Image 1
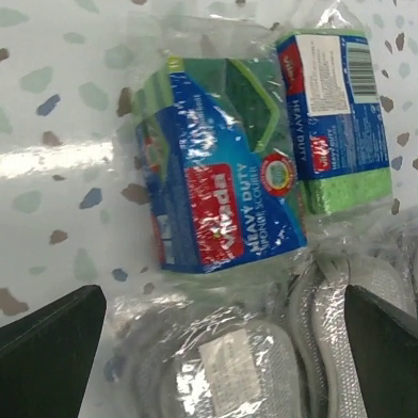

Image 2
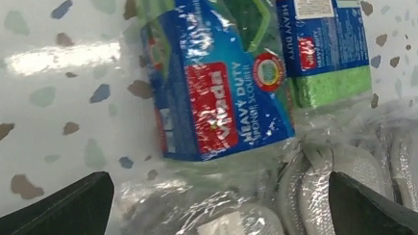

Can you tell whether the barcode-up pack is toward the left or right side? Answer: right
